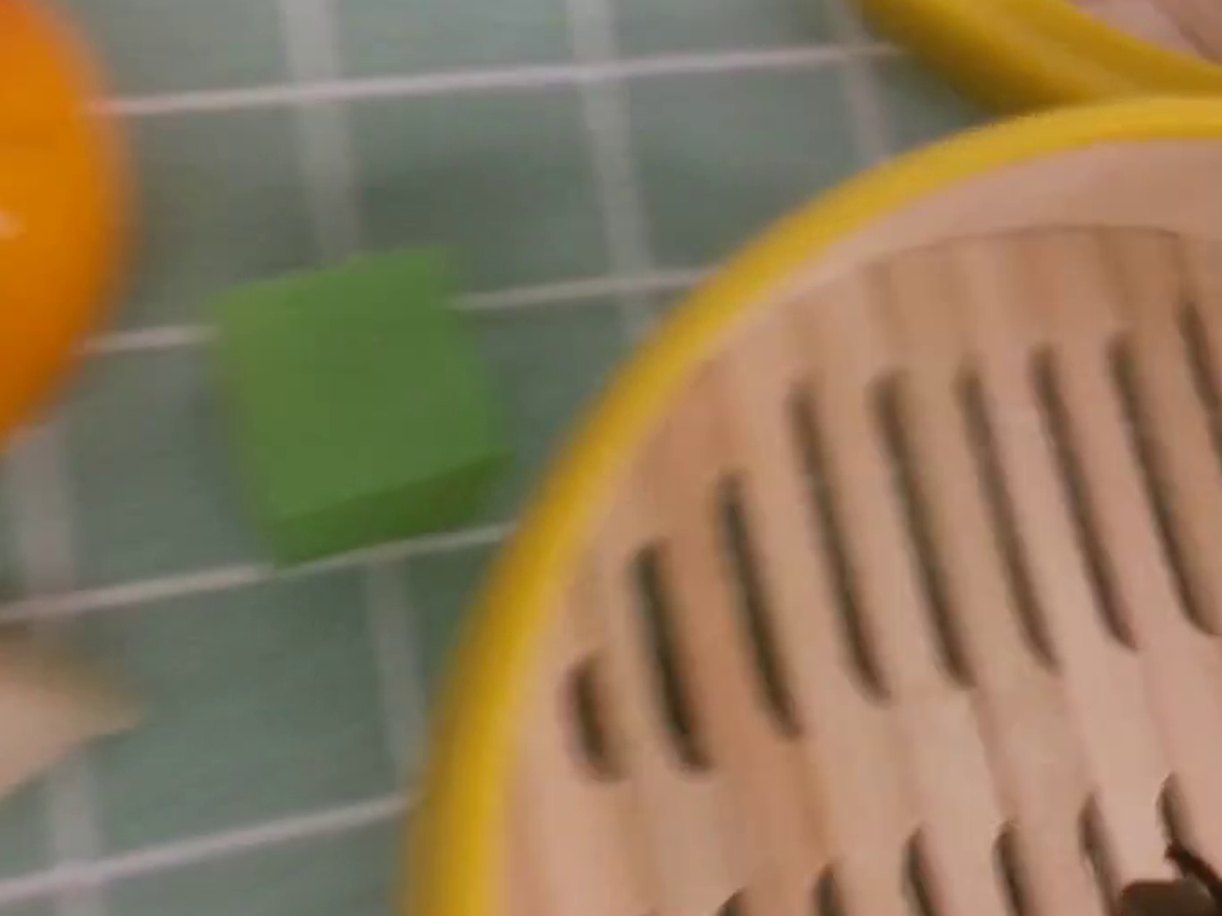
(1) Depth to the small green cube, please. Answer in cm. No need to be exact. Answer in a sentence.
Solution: The estimated depth of the small green cube from the camera is 23 cm.
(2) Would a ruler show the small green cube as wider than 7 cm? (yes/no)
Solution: No
